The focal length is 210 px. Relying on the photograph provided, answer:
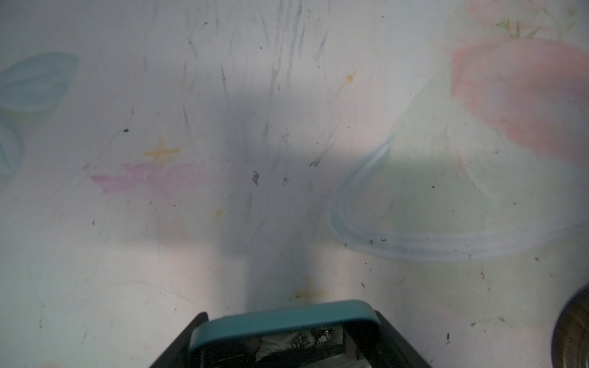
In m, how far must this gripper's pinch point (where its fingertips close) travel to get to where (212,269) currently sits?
0.072

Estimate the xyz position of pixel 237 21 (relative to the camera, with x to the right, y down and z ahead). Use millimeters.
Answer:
(-34, -116, 143)

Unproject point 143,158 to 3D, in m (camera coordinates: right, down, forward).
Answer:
(-0.099, -0.028, 0.143)

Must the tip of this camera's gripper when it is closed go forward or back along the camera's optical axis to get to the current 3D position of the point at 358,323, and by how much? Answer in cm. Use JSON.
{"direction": "back", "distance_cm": 1.8}

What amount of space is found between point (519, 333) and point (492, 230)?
0.243 ft

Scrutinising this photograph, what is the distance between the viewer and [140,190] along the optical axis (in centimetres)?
14.3

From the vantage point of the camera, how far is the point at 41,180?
0.141 meters

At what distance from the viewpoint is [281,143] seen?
14.5 centimetres

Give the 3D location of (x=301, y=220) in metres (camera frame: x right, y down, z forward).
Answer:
(0.010, 0.013, 0.146)

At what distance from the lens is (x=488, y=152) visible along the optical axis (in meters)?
0.149

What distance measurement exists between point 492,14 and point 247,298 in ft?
0.836

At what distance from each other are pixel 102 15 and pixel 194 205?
0.135 metres

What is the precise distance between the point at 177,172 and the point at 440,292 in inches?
8.04

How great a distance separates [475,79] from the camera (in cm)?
14.8

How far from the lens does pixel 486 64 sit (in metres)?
0.148

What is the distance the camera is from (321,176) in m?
0.146

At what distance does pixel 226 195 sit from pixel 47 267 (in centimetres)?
13.2

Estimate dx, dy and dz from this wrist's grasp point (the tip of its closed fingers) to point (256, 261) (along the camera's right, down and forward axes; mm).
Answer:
(-21, -12, 51)

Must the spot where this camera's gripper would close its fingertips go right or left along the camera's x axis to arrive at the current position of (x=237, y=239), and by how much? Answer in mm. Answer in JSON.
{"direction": "left", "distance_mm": 34}

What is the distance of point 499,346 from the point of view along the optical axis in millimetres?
152

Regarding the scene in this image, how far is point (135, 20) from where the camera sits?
14.1cm

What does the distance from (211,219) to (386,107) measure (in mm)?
144
